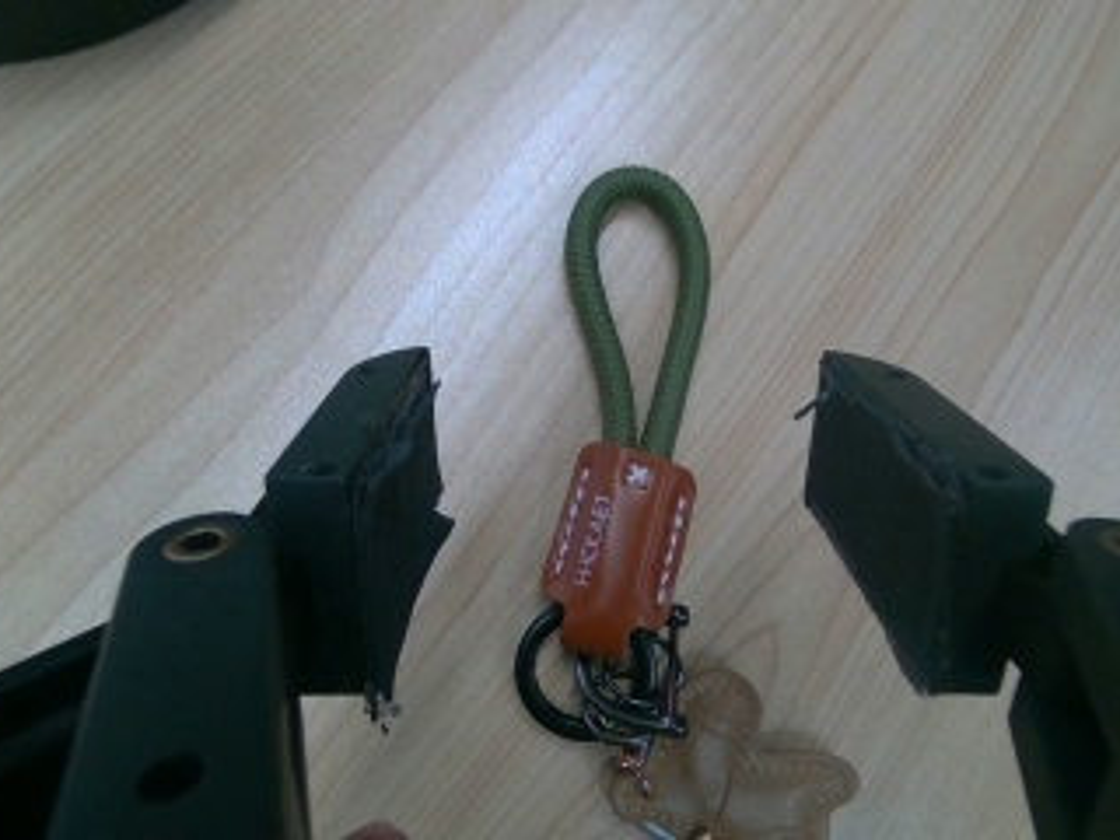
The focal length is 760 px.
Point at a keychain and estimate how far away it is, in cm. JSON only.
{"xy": [617, 617], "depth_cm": 14.7}
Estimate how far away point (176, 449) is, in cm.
15.4
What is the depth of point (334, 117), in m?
0.169
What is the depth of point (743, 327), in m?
0.172
